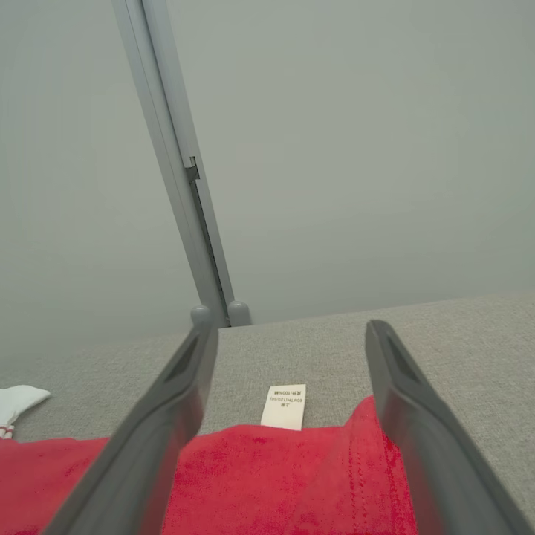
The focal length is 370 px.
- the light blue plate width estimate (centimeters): not found
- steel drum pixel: steel drum not found
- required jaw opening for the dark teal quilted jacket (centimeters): no dark teal quilted jacket in this image
- small white label pixel: (284, 406)
